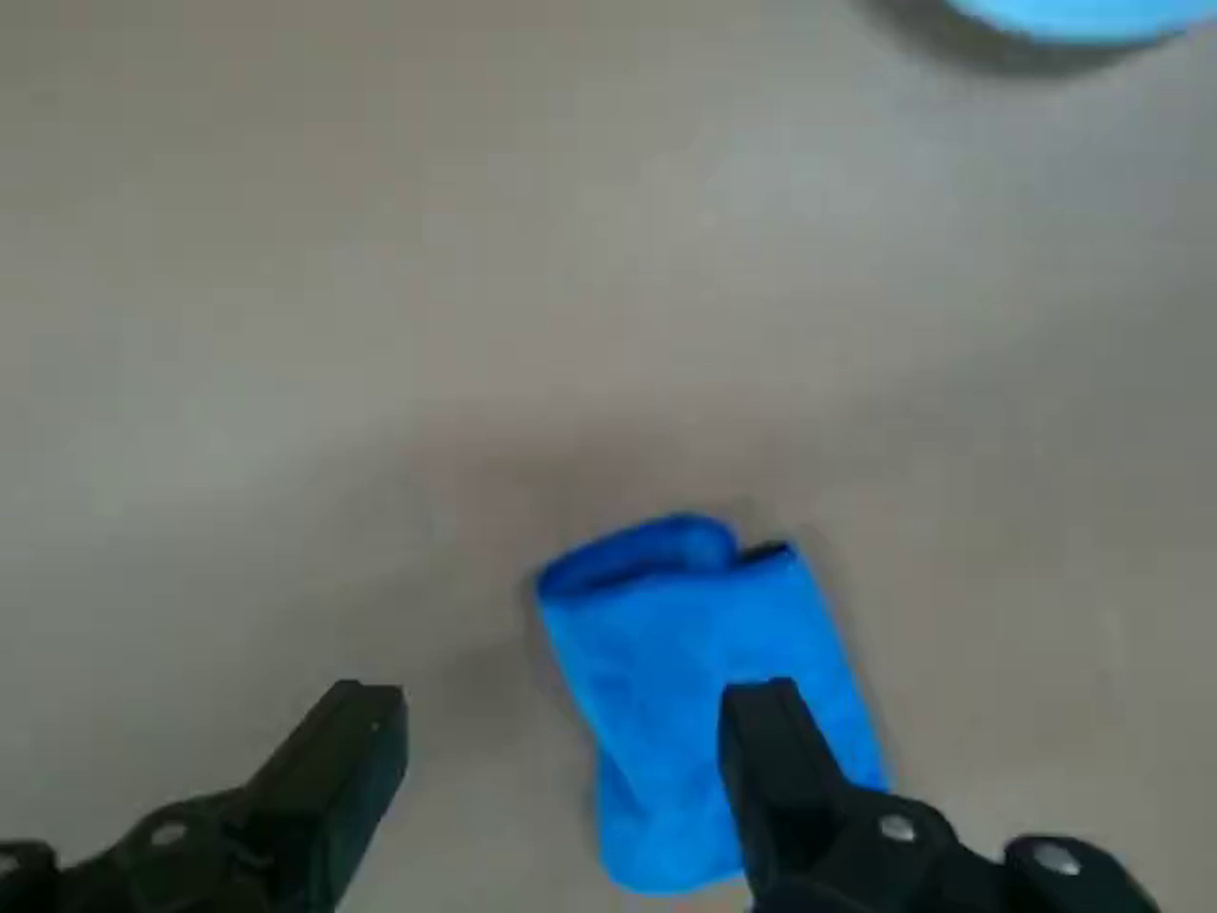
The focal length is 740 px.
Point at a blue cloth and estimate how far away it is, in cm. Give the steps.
Location: (660, 617)
Edge pixels: (594, 731), (841, 648)
Span in pixels = sqrt((841 - 594)^2 + (731 - 648)^2) = 261 px
Physical span ≈ 10.4 cm
Distance from the camera = focal length * physical span / span in pixels = 740 * 10.4 / 261 = 29.5 cm
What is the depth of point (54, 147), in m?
0.281
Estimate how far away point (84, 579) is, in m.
0.311
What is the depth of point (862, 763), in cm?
30.7
